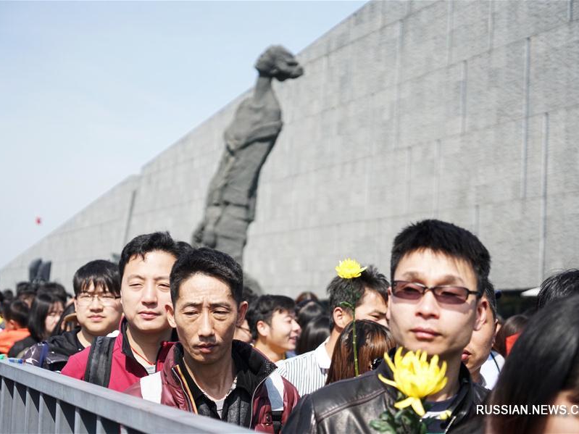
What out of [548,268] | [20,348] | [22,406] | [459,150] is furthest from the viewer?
[459,150]

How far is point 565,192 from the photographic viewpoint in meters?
13.4

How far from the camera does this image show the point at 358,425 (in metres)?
2.29

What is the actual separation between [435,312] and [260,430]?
1.00m

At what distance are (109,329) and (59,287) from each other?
352 centimetres

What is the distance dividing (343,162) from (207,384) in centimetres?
1752

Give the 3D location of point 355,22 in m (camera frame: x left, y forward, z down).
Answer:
(-1.56, 20.45, -4.61)

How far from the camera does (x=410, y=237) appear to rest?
8.34ft

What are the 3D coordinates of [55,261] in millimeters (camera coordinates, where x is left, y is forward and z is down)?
(10781, 39625, 2036)

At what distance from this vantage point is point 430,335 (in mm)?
2356

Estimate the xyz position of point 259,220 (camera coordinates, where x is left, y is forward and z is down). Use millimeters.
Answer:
(842, 24417, 103)

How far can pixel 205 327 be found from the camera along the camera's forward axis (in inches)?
123

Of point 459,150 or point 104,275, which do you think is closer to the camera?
point 104,275

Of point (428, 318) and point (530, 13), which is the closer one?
point (428, 318)

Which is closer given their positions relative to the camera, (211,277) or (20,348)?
(211,277)

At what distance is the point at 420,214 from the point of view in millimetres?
17156

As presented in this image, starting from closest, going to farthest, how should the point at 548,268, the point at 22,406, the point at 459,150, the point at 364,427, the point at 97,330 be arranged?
the point at 364,427, the point at 22,406, the point at 97,330, the point at 548,268, the point at 459,150

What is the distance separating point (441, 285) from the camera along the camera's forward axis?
2411 mm

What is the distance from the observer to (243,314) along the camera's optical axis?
11.6 feet

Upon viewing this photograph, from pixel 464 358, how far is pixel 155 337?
141 cm

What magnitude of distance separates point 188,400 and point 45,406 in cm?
49

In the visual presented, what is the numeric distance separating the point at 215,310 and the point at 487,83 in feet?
43.6

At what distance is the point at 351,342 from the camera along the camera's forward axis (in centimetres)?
386
